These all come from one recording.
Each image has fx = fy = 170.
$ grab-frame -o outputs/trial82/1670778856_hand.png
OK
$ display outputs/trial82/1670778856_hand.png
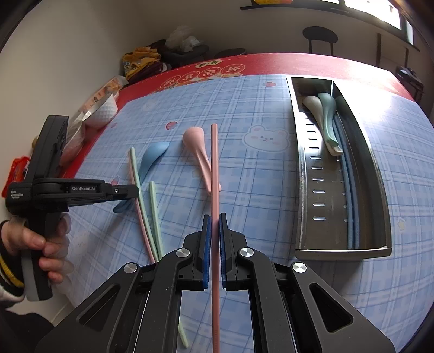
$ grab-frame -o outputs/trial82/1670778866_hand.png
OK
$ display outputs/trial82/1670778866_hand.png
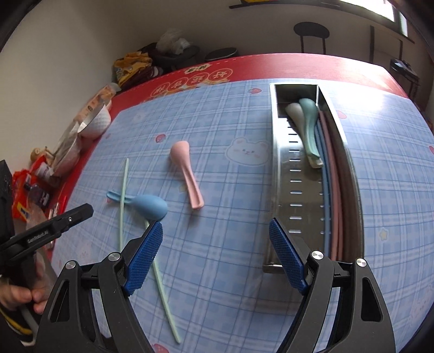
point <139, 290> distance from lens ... 7.1 inches
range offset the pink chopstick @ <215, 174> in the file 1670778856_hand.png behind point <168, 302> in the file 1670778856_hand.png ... 3.8 inches
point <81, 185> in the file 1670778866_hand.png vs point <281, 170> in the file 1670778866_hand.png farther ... Point <81, 185> in the file 1670778866_hand.png
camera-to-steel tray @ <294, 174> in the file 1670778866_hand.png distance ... 7.7 inches
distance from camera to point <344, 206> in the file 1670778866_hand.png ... 5.7 inches
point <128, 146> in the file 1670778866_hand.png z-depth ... 14.3 inches
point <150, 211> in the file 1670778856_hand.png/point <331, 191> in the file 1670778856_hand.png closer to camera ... Point <331, 191> in the file 1670778856_hand.png
